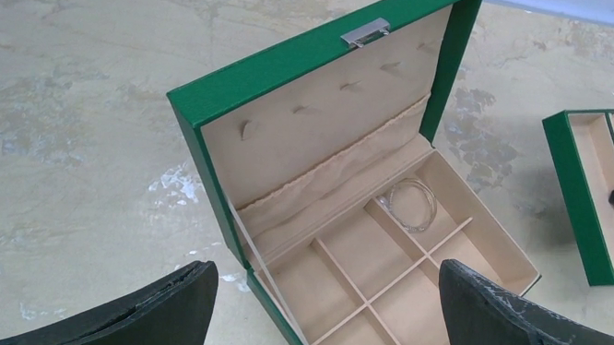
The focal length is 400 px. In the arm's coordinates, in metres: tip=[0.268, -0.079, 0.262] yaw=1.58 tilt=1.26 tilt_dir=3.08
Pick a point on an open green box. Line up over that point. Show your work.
Open green box: at (320, 56)
Going straight down, the gripper lands at: (282, 328)
Error right in the picture ≈ -0.003 m
Error up in the picture ≈ 0.123 m
Picture right, in the arm's axes = (cos(yaw), sin(yaw)) = (cos(1.58), sin(1.58)) = (-0.009, 1.000)
Picture up, in the arm's axes = (-sin(yaw), cos(yaw)) = (-1.000, -0.009)
Move = error right × picture right + error up × picture up = -0.003 × (-0.009, 1.000) + 0.123 × (-1.000, -0.009) = (-0.123, -0.004) m
Goal = tip + move = (0.268, -0.079) + (-0.123, -0.004) = (0.145, -0.083) m
Distance to move = √((-0.123)² + (-0.004)²) = 0.123 m
Lined up already (within 0.02 m)? 0.123 ≥ 0.02, so no
